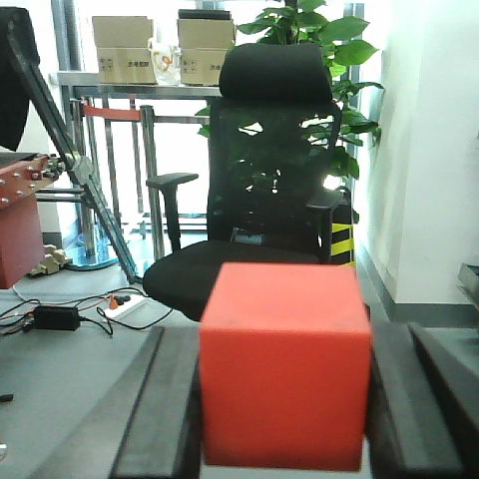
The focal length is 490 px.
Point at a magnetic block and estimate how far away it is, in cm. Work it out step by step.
Location: (285, 331)
Edge pixels: (200, 364), (368, 368)
Apparent span = √((368 − 200)² + (368 − 364)²) = 168 px
Actual span ≈ 2.9 cm
Distance = focal length × actual span ÷ apparent span = 490 × 2.9 ÷ 168 = 8.5 cm
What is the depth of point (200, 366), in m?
0.09
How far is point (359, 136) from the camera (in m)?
2.74
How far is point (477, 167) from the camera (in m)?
1.85
